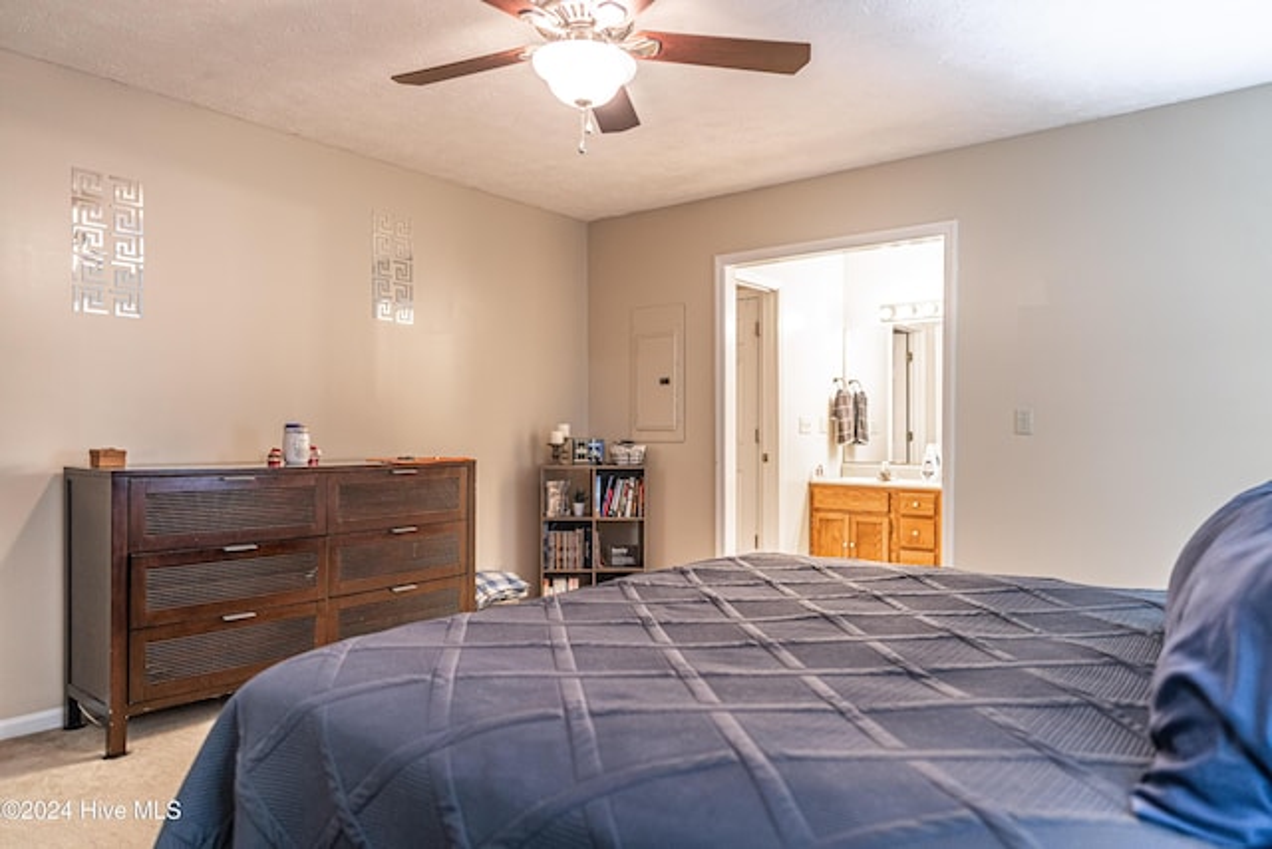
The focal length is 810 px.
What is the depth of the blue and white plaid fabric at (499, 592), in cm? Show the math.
Edge pixels: (475, 597), (529, 585)
Physical size ≈ 31.3 cm
Apparent size = √((529 - 475)² + (597 - 585)²) = 55 px
Distance = focal length × physical size / apparent size = 810 × 31.3 / 55 = 461.0 cm
